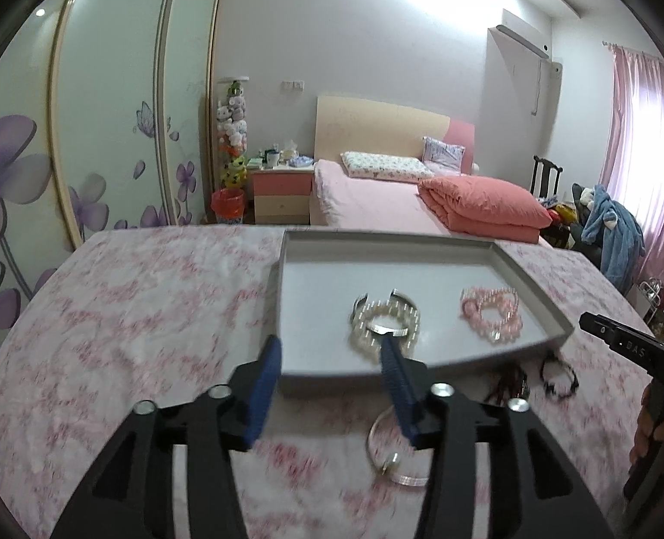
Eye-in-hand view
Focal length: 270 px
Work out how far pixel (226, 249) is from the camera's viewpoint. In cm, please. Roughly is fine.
35 cm
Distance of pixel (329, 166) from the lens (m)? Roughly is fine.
1.94 m
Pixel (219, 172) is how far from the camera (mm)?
1950 mm
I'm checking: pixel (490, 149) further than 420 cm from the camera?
no
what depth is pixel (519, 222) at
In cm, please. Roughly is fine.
115 cm
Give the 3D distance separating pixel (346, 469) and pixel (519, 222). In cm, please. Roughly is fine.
147 cm
